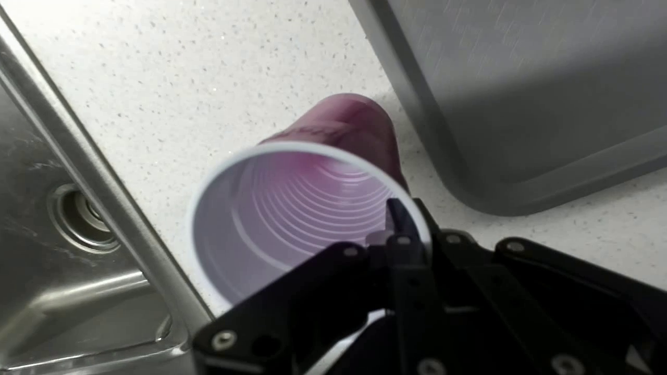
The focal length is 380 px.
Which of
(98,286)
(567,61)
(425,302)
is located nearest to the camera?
(425,302)

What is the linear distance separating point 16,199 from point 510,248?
2.200 feet

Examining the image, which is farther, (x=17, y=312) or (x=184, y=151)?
(x=17, y=312)

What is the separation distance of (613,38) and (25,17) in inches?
16.13

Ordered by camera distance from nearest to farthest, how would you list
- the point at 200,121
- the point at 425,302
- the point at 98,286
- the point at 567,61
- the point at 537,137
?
1. the point at 425,302
2. the point at 567,61
3. the point at 537,137
4. the point at 200,121
5. the point at 98,286

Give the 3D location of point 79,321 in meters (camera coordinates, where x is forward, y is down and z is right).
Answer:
(0.559, 0.203, -0.378)

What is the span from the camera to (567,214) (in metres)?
0.295

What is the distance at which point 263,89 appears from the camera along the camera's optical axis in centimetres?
28.5

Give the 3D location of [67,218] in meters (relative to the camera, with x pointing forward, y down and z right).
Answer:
(0.564, 0.052, -0.400)

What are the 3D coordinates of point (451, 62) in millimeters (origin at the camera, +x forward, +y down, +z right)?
(255, -81, 76)

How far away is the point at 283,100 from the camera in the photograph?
287mm

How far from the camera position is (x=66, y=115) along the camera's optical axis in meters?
0.320

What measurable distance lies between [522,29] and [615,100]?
0.080 meters

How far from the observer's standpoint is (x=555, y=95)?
0.255 m

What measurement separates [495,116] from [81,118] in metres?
0.330

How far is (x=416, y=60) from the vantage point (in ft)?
0.842

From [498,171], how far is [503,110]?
0.155ft

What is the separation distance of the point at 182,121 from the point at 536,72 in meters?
0.263

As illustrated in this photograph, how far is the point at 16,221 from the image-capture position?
0.567 metres

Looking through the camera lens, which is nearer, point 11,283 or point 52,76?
point 52,76

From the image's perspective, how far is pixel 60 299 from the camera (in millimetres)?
601

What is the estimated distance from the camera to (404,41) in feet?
0.826

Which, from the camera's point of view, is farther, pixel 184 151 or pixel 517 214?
pixel 184 151
